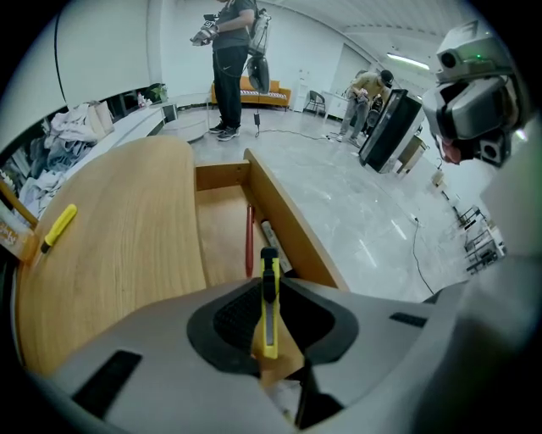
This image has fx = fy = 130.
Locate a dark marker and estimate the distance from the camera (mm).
(273,243), 227 millimetres
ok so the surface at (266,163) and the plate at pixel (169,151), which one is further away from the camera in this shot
I can't tell, because I don't see any plate.
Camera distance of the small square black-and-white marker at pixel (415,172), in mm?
I can't tell, because I don't see any small square black-and-white marker.
